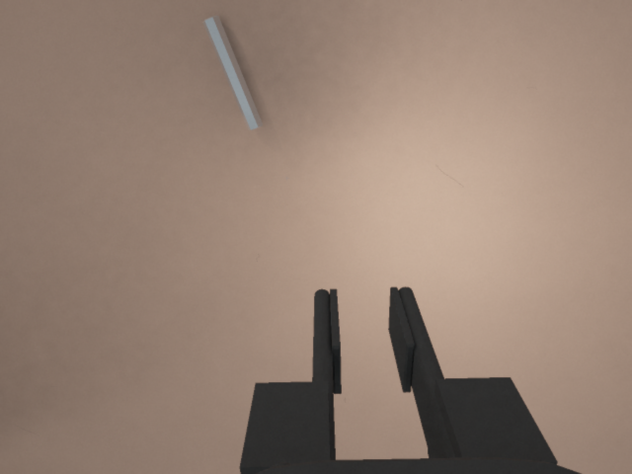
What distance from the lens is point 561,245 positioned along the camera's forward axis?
229 mm

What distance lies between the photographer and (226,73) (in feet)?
0.629

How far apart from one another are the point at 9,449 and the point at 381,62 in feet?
1.250

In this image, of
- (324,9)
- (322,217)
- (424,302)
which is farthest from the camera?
(424,302)

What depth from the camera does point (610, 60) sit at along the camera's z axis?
0.190 metres

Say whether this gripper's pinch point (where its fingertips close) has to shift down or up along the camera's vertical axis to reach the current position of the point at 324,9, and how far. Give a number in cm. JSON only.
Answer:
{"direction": "up", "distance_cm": 12.3}

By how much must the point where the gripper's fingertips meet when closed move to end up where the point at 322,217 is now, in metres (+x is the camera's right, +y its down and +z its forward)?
(-0.010, -0.032, 0.106)

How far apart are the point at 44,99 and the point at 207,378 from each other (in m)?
0.190

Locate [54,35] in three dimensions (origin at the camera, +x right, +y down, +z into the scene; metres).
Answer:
(-0.123, -0.095, 0.193)

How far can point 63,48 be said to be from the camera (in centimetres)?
19.6

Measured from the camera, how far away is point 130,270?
0.245 metres

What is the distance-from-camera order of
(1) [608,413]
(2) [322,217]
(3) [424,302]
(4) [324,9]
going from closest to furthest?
(4) [324,9] → (2) [322,217] → (3) [424,302] → (1) [608,413]

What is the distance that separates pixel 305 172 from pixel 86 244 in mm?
135

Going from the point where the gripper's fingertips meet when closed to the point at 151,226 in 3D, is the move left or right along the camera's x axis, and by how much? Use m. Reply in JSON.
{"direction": "left", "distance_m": 0.107}

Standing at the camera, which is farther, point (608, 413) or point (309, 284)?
point (608, 413)

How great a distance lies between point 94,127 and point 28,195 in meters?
0.058

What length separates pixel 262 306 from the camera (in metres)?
0.253

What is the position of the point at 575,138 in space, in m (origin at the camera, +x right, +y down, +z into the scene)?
(0.129, -0.049, 0.205)

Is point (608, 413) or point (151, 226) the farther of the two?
point (608, 413)

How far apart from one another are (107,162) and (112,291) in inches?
3.22

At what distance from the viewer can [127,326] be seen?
0.861 feet

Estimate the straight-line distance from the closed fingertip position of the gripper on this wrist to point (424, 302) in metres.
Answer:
0.138

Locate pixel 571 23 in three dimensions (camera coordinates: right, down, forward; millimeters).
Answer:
(114, -95, 184)

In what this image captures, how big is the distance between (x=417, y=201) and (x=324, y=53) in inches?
3.48

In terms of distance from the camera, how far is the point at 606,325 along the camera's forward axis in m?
0.250

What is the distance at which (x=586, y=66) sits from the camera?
0.191 m
